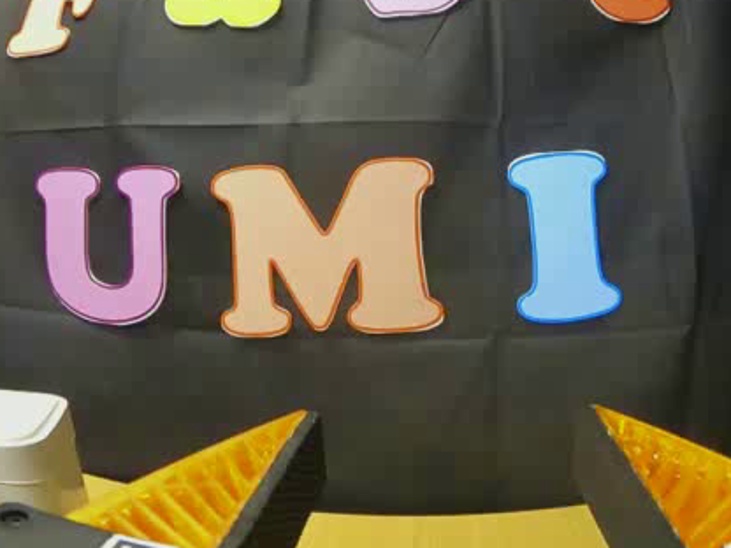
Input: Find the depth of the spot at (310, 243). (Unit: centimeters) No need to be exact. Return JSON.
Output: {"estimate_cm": 87}
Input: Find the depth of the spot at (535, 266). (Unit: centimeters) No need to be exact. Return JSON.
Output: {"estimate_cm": 82}
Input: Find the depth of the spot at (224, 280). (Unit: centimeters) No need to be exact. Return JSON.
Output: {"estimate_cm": 88}
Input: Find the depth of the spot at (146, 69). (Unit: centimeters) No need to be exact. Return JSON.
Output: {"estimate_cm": 94}
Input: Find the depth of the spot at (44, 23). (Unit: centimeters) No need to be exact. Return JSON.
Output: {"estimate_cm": 98}
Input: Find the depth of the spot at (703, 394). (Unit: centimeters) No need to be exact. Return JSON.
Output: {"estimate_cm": 77}
